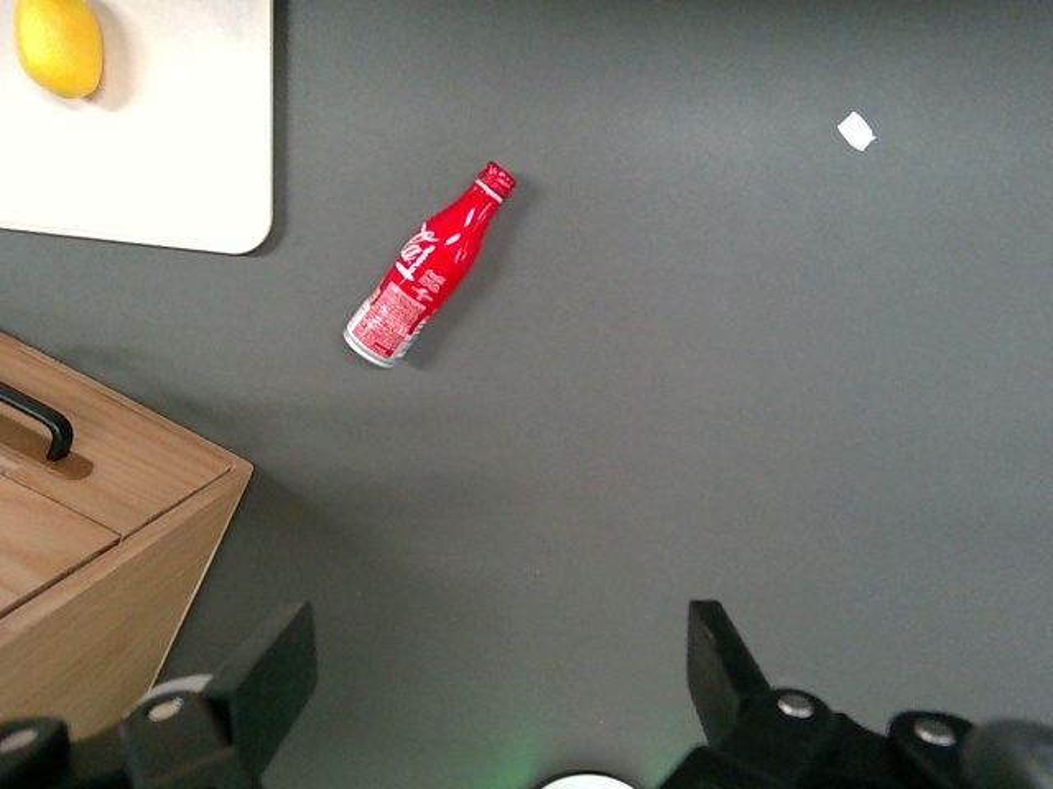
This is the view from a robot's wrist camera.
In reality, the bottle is 5.1 centimetres wide.
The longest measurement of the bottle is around 18.4 centimetres.
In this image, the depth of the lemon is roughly 47.2 centimetres.
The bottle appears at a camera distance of 49.3 centimetres.
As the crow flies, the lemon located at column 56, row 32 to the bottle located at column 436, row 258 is 32.9 centimetres.
